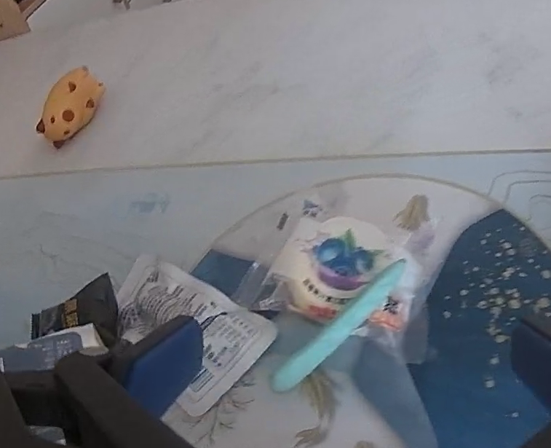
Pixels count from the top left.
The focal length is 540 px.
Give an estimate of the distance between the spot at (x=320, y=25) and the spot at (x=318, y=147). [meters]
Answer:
around 0.188 meters
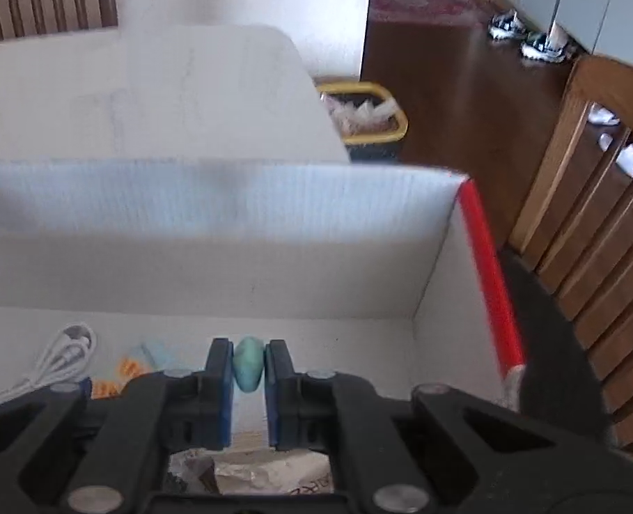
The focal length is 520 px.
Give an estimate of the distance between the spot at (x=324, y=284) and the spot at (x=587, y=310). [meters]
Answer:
around 0.554 meters
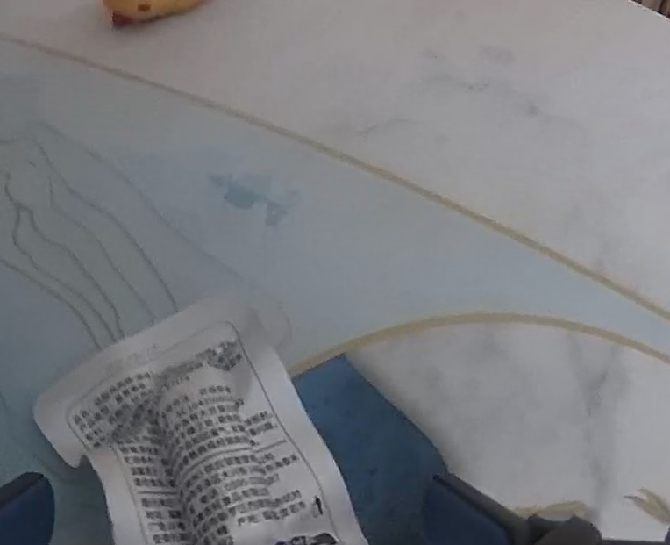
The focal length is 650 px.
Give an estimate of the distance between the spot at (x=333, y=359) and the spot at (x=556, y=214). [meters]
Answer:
around 0.117 meters
